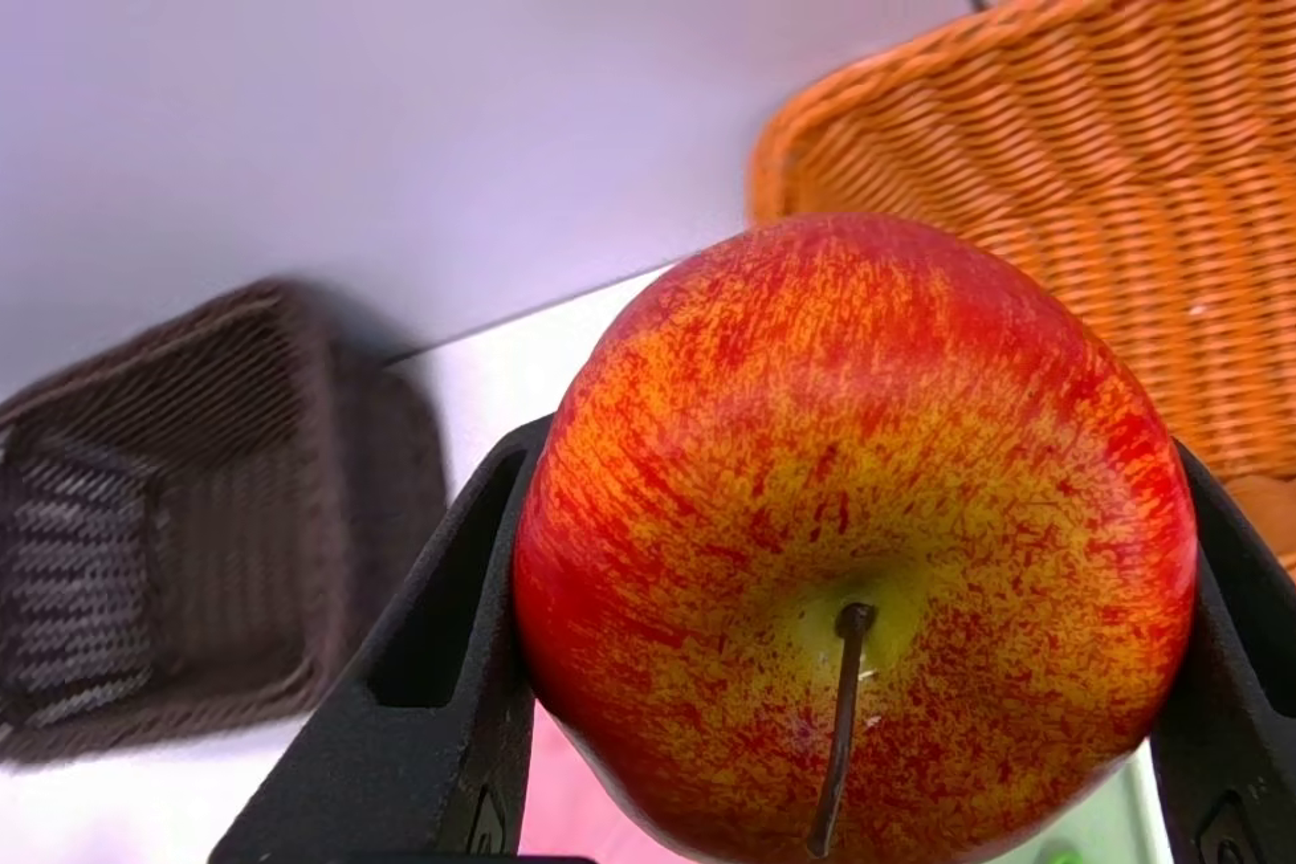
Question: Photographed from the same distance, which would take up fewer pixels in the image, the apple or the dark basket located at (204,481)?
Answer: the apple

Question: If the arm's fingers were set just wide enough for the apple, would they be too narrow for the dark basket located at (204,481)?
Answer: yes

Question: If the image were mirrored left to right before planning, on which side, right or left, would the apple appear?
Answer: left

